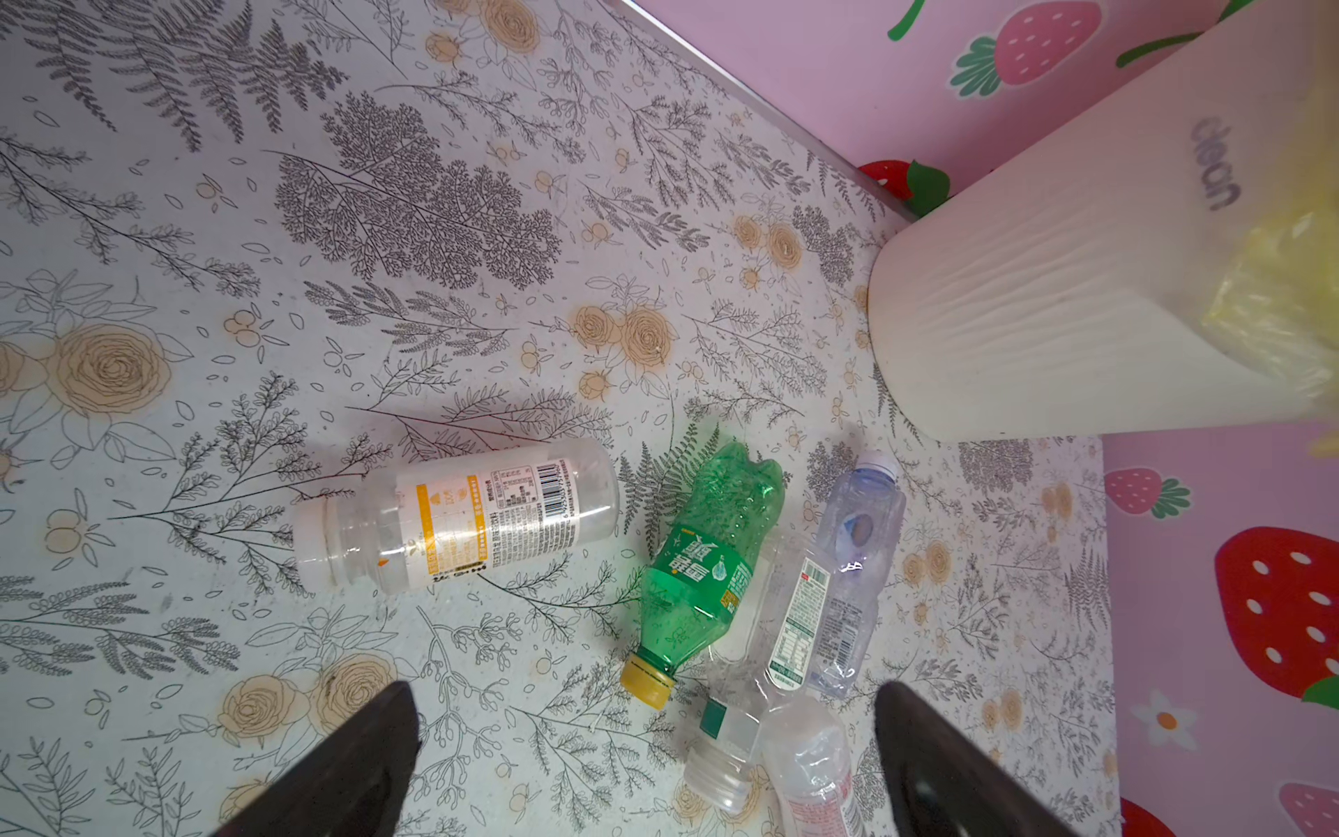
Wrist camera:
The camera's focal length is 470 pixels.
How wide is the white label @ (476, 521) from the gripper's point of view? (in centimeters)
4.5
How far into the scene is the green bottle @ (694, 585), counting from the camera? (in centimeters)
27.6
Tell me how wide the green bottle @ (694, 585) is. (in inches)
2.2
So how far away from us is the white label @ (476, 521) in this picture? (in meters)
0.224
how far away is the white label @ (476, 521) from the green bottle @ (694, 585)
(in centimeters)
12.8
